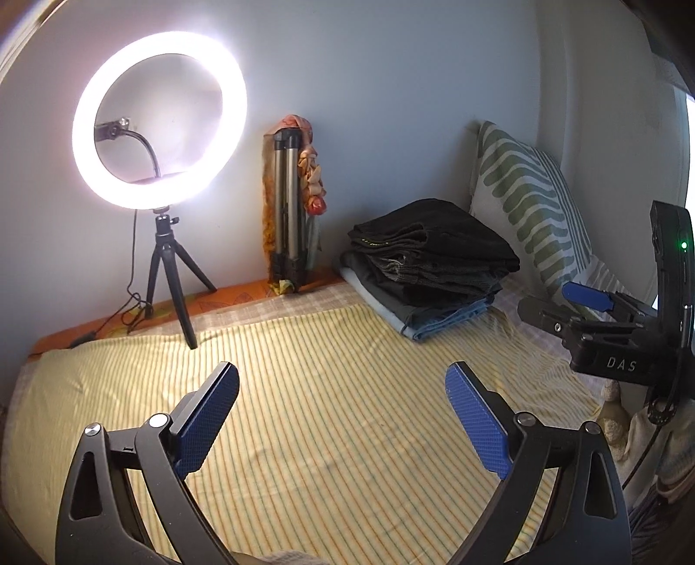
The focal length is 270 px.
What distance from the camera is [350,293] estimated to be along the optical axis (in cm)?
50.1

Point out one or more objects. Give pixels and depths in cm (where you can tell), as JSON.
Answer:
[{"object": "small tripod", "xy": [171, 278], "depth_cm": 34.0}, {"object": "lit ring light", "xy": [160, 121]}, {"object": "yellow striped sheet", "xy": [313, 390], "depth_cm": 30.4}]

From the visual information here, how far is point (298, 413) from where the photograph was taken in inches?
10.80

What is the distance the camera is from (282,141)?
388 millimetres

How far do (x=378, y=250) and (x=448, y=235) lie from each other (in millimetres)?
117

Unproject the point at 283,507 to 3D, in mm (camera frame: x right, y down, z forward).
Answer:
(-55, 201, 178)

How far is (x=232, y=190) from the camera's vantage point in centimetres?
42.1

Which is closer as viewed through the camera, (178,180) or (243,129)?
(178,180)

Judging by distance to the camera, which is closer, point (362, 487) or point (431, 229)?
point (362, 487)

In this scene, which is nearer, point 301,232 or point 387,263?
point 387,263

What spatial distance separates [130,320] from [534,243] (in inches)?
37.06

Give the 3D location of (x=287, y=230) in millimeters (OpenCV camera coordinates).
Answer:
(-97, -102, 450)

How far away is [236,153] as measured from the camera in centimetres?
39.0

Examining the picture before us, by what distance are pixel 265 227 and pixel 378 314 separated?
261 mm

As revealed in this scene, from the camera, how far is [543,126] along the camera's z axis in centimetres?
70.9

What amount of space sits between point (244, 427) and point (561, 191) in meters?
1.152

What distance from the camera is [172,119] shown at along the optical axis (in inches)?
11.44

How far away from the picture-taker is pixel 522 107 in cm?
64.1
